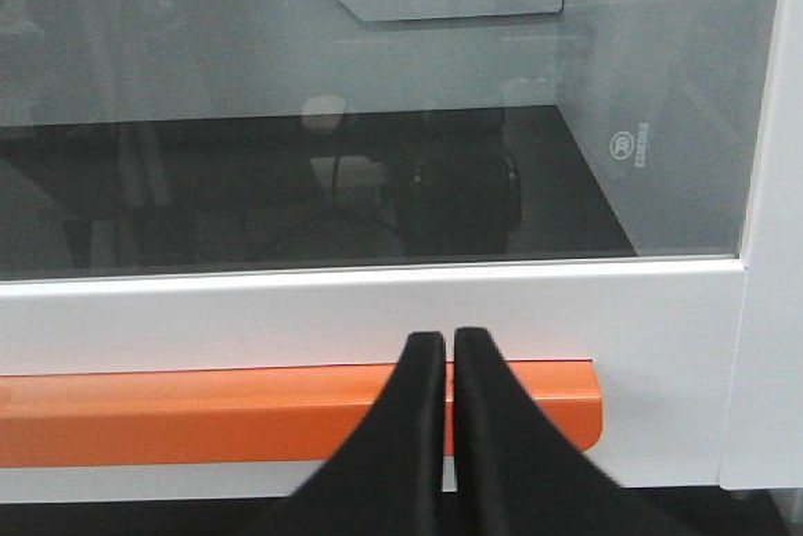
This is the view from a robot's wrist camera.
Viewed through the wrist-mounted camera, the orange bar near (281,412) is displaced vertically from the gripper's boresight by three inches down.
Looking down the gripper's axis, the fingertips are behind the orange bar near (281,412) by four inches.
